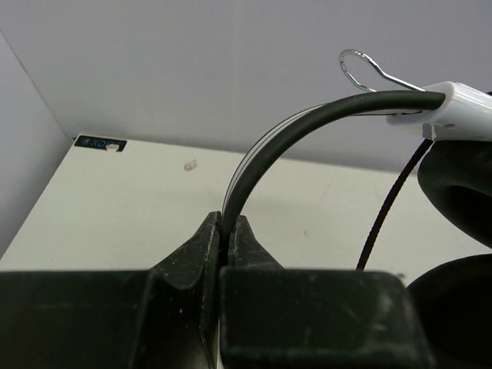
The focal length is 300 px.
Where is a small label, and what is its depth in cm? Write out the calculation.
Position in the image: (100, 143)
Endpoints: (76, 140), (125, 146)
Size in the image = √((125 − 76)² + (146 − 140)²) = 49 px
True size ≈ 11.3 cm
Distance = focal length × true size / size in the image = 300 × 11.3 / 49 = 69.2 cm
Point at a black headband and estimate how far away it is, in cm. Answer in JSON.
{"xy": [308, 122], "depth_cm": 11.7}
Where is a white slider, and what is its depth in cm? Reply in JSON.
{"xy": [461, 108], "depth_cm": 12.0}
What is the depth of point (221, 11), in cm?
42.3
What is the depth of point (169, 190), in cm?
58.5
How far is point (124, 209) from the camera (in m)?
0.559
